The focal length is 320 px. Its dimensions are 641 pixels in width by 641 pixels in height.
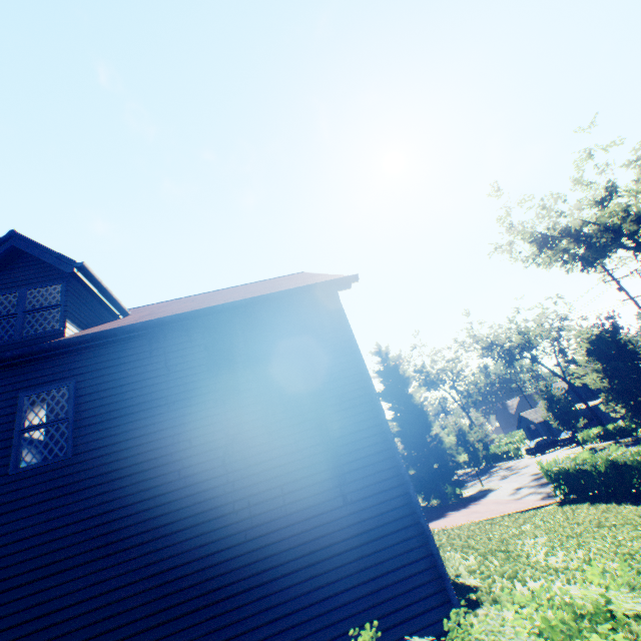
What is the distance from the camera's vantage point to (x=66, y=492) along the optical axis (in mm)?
5828

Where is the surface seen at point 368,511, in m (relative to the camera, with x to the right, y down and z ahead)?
(0.88, 3.53, 5.94)

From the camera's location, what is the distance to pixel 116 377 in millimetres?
6906

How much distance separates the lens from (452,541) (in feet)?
32.3

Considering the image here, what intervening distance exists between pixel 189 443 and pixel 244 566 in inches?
92.9

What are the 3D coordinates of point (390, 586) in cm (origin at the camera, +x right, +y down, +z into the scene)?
(118, 450, 542)

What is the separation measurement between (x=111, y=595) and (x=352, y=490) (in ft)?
13.9

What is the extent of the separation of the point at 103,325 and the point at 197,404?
4171 millimetres

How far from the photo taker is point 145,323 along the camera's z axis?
7.09 meters

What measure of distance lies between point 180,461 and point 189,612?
2.30 meters

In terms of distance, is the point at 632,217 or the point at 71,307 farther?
the point at 632,217

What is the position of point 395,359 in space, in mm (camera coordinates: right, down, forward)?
(7232, 3737, 31062)

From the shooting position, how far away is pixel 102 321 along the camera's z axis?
948 centimetres

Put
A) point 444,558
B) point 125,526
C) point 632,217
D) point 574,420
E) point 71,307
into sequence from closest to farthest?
1. point 125,526
2. point 444,558
3. point 71,307
4. point 632,217
5. point 574,420

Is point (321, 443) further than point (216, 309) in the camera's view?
No

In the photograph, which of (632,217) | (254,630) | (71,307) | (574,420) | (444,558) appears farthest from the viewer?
(574,420)

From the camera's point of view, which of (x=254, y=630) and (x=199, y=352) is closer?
(x=254, y=630)

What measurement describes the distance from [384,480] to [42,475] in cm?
639

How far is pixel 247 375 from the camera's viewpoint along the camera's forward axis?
7082mm

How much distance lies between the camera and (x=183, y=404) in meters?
6.70

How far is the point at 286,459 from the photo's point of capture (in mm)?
6293

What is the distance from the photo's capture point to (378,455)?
253 inches

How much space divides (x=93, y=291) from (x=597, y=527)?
1613 cm
